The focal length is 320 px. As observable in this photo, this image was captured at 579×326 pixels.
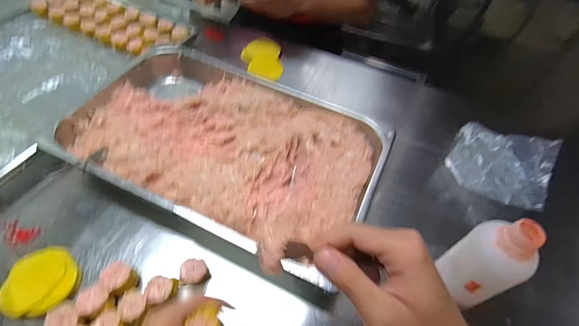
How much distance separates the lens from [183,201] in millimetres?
480

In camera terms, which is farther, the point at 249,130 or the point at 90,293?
the point at 249,130

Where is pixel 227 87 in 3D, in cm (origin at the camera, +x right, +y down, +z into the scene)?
(-12.5, -15.3, 64.4)

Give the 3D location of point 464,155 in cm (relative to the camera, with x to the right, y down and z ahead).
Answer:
(33.5, -1.5, 60.3)

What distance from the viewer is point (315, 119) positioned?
23.70 inches

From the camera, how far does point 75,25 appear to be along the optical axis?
772mm

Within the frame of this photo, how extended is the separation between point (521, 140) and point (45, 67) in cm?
99.7

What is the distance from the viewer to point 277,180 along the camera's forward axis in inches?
21.00

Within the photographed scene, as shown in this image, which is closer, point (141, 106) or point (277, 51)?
point (141, 106)

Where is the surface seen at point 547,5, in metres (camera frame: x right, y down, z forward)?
(0.967, -0.591, 1.184)

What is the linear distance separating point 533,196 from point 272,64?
58.1 cm

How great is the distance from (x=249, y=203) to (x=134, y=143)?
225 mm

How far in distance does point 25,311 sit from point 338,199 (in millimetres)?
443

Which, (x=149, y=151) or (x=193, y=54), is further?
(x=193, y=54)

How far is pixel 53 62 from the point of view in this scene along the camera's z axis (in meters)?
0.712

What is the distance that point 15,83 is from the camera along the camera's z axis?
661 mm

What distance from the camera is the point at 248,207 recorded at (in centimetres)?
46.7

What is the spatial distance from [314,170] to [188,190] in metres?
0.212

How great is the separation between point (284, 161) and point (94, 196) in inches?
12.74

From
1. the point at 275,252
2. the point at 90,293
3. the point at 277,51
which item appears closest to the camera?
the point at 275,252

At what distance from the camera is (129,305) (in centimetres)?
40.5

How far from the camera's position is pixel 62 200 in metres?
0.522

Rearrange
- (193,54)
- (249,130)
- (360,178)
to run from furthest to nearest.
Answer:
(193,54) → (249,130) → (360,178)
